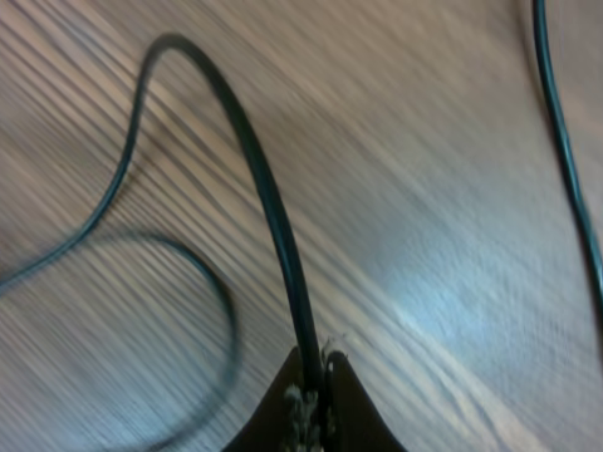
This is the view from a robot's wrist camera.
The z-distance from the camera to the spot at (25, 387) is 17.5 cm.
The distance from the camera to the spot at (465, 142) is 17.2 cm.
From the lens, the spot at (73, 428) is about 17.3 cm away.
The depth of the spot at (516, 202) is 16.9 cm.
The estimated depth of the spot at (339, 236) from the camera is 17.2 cm.
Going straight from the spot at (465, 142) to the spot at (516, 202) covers 3.4 cm.
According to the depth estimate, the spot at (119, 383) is 17.3 cm from the camera.
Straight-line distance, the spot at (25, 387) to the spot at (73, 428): 2.6 cm.
